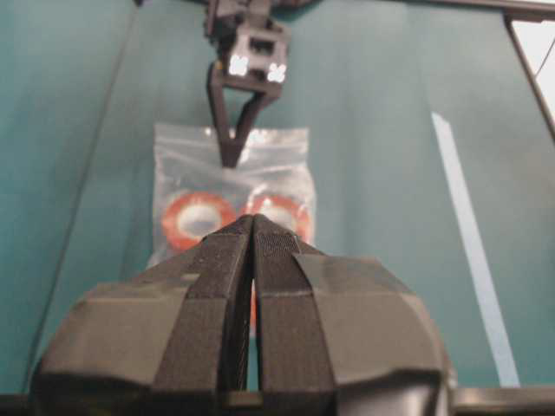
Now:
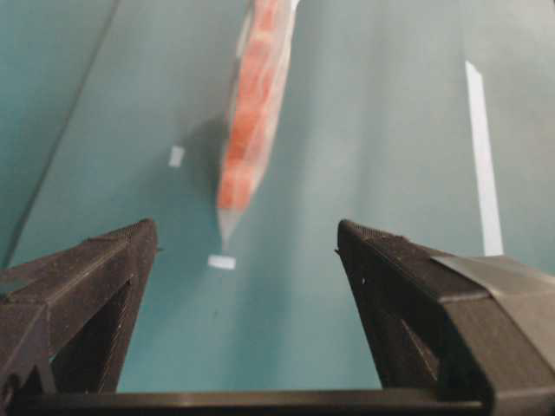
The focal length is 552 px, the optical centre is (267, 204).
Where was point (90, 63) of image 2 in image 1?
[83, 181]
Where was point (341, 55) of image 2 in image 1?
[313, 130]
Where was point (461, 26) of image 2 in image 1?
[424, 81]
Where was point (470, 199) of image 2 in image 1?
[455, 247]
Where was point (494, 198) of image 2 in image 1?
[478, 241]
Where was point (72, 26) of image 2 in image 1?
[63, 149]
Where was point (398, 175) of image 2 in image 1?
[382, 236]
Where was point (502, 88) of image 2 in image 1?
[471, 133]
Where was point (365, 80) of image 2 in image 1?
[338, 149]
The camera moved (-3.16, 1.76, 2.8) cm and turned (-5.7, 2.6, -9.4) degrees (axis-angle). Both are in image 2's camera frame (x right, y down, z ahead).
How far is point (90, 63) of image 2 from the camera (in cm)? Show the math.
In image 1: (83, 181)
Lens distortion: small
Without the rotation = (83, 181) rotated by (5.7, -2.6, 9.4) degrees = (63, 92)
Parallax in y = 92 - 63 = 29 px
Pixels from centre = 92 - 204 = -112 px
Depth = (focal length * move down - pixels from centre * move ahead) / parallax = (552 * 1.76 - (-112) * 2.8) / 29 = (971.52 - (-313.6)) / 29 = 1285.12 / 29 = 44.3 cm
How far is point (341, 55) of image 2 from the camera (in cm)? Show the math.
In image 1: (313, 130)
Lens distortion: small
Without the rotation = (313, 130) rotated by (5.7, -2.6, 9.4) degrees = (305, 80)
Parallax in x = 305 - 341 = -36 px
Pixels from centre = 305 - 267 = 38 px
Depth = (focal length * move right - pixels from centre * move ahead) / parallax = (552 * (-3.16) - 38 * 2.8) / (-36) = (-1744.32 - 106.4) / (-36) = -1850.72 / (-36) = 51.4 cm
